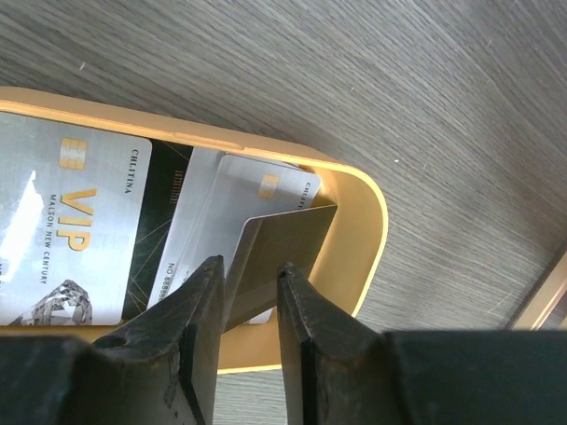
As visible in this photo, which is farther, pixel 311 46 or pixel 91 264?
pixel 311 46

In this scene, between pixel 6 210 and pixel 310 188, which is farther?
pixel 310 188

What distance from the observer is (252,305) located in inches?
7.30

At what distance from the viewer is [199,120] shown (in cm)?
17.3

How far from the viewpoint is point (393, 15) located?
0.641ft

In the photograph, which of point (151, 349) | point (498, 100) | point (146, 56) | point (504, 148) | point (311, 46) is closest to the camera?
point (151, 349)

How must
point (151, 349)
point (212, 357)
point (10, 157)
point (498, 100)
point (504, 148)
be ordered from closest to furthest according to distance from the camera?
1. point (151, 349)
2. point (212, 357)
3. point (10, 157)
4. point (498, 100)
5. point (504, 148)

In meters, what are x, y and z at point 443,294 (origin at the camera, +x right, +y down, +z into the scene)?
(0.118, 0.061, 0.305)

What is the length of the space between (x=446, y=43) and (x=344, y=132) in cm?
7.2

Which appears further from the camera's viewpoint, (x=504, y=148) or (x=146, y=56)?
(x=504, y=148)

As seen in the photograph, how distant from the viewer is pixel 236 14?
0.534 ft

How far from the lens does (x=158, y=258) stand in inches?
6.76

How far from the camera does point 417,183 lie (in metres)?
0.25

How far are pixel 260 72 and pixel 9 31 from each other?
9.5 cm

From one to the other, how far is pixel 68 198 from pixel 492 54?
23.1 centimetres

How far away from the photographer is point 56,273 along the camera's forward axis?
0.15m

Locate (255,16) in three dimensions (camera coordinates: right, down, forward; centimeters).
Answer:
(-1.2, -8.1, 16.7)

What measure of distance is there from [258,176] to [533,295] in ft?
1.00

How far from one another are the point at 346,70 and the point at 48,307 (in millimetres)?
169

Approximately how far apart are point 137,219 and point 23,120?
0.176 feet

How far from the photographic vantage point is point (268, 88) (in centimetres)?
18.1

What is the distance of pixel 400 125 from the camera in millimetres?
224

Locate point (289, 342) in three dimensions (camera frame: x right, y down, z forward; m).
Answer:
(0.001, 0.031, 0.094)
